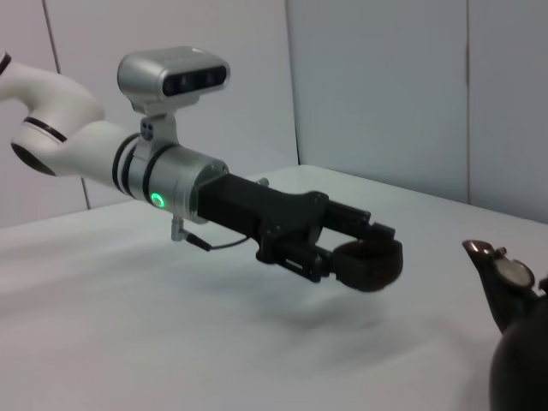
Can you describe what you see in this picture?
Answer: A white robotic arm with a black gripper reaches over a white surface holding a dark object, with pale panels behind it and a dark object at the right edge.
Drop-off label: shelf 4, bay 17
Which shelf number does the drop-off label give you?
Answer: Shelf 4
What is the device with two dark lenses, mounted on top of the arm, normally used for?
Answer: It looks like a camera, which is normally used to capture images of what is in front of it.
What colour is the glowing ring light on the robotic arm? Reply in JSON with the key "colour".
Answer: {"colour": "green"}
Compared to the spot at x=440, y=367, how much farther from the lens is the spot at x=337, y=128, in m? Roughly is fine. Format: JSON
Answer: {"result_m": 0.55}
